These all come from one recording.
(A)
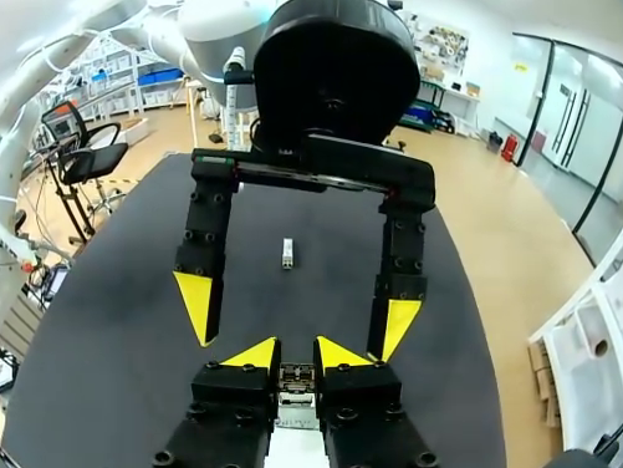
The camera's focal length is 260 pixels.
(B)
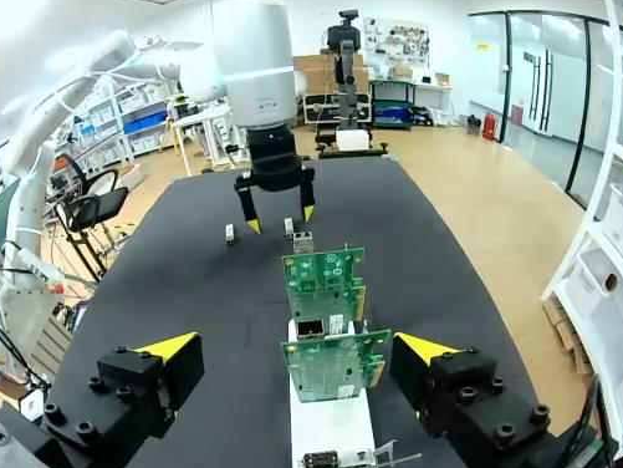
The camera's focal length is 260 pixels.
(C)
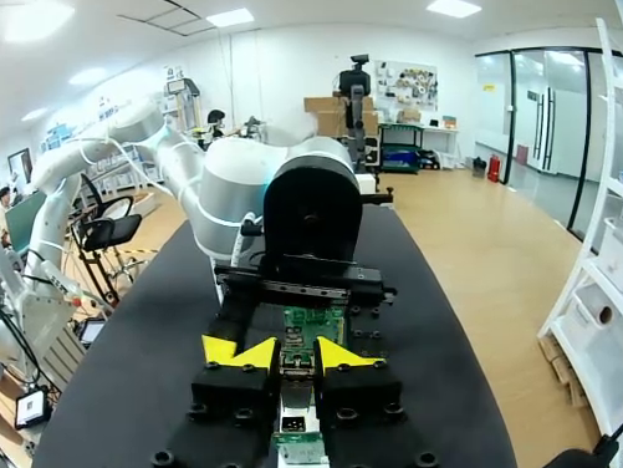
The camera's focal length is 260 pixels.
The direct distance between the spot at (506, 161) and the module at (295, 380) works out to 463.9 centimetres.
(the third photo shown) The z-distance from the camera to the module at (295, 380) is 9.7 centimetres.
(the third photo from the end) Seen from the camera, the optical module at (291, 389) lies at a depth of 9.2 centimetres.
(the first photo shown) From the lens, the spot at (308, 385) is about 9.3 centimetres away.
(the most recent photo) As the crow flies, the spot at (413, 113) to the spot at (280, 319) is 429.7 centimetres.
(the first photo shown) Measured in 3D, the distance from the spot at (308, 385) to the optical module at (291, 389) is 0.7 centimetres.
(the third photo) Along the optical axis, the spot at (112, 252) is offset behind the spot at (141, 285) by 153.6 centimetres.
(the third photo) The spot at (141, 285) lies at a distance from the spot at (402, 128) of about 410.9 centimetres.
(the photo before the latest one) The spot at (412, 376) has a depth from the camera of 8.3 centimetres.
